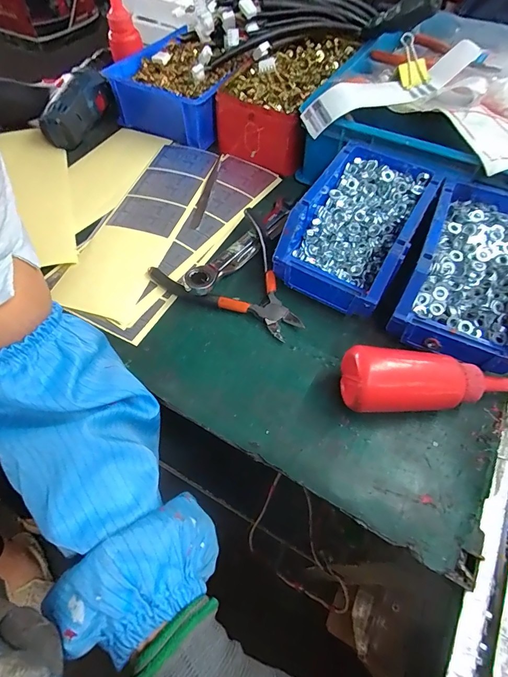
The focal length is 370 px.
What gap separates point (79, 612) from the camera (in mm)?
198

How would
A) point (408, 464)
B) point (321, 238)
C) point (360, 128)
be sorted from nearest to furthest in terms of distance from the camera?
1. point (408, 464)
2. point (321, 238)
3. point (360, 128)

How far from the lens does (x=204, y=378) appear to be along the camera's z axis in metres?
0.305

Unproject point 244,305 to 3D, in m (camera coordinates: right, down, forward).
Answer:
(-0.009, -0.030, 0.338)

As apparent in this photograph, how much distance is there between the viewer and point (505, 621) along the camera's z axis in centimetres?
23.8

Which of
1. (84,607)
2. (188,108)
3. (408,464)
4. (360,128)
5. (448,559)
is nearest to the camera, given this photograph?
(84,607)

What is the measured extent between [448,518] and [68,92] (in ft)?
1.984

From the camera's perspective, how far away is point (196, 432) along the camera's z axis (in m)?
0.680

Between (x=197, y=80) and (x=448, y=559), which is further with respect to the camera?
(x=197, y=80)

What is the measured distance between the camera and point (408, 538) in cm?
23.6

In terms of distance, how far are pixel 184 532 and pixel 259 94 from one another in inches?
19.13

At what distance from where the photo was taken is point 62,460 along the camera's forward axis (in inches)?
8.56

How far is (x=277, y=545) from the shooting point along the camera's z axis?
0.788 m

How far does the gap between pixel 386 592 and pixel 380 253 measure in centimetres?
57.8

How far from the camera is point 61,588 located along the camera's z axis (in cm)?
20.2

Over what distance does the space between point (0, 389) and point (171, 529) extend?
13.1 cm

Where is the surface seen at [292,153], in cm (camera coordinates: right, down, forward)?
(4.7, -22.4, 44.4)

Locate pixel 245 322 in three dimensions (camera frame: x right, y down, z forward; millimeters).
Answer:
(-7, -15, 339)

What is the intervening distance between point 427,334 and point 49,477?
28.9cm

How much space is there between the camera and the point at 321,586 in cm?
73.6

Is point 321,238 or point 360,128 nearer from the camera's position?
point 321,238

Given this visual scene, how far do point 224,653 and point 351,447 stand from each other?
0.148 meters
